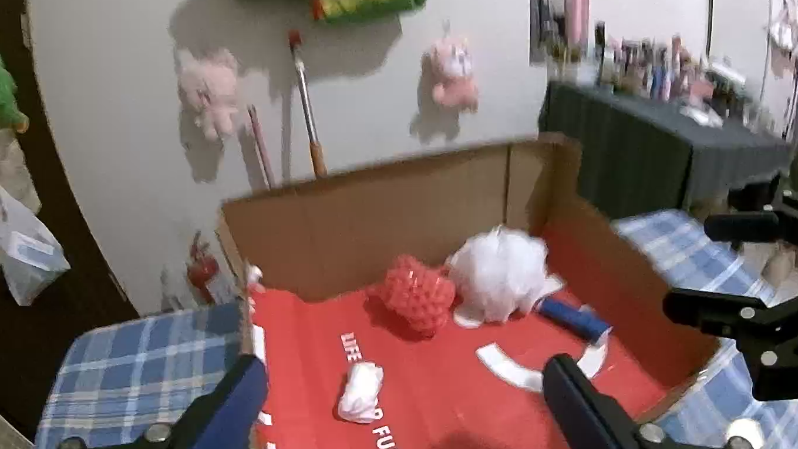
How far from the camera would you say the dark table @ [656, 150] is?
About 81.1 cm.
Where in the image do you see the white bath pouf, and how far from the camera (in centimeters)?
[498, 269], 32.2 cm
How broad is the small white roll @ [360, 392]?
The small white roll @ [360, 392]: about 2.9 cm.
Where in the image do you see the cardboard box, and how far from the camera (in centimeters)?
[380, 209], 34.3 cm
